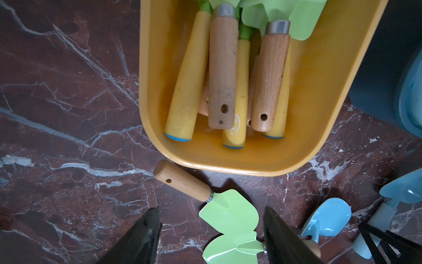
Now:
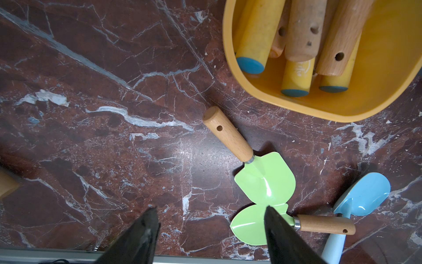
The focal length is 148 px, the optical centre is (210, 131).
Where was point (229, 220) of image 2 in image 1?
[201, 250]
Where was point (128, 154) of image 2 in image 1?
[95, 201]
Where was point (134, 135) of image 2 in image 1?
[98, 185]
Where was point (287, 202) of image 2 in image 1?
[255, 230]
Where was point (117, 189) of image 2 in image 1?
[90, 231]
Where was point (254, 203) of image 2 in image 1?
[222, 234]
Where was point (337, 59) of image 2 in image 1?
[262, 118]
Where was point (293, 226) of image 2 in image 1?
[264, 251]
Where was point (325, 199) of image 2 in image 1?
[293, 223]
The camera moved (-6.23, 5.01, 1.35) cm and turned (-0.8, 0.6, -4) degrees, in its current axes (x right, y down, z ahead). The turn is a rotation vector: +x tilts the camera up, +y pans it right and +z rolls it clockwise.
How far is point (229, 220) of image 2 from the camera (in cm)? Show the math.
Match in image 1: (201, 250)
Lens distortion: small, but non-square pixels can throw off triangulation
Estimated depth: about 24.9 cm
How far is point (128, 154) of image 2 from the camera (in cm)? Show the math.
Match in image 1: (95, 201)
Lens distortion: small, but non-square pixels can throw off triangulation
Estimated depth: about 19.5 cm
